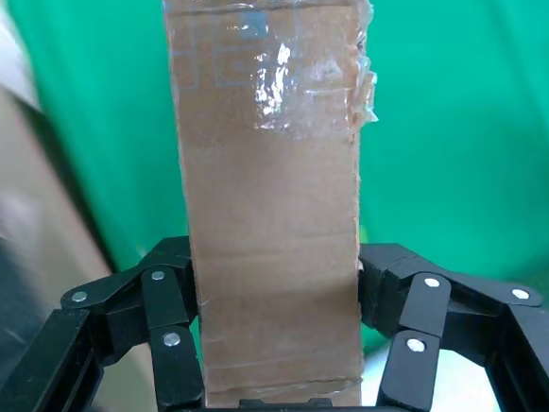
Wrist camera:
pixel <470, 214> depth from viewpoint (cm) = 58.0
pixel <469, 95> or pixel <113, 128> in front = pixel <113, 128>
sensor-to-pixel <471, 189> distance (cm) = 57.8
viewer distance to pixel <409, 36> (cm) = 54.2
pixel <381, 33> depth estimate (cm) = 53.3
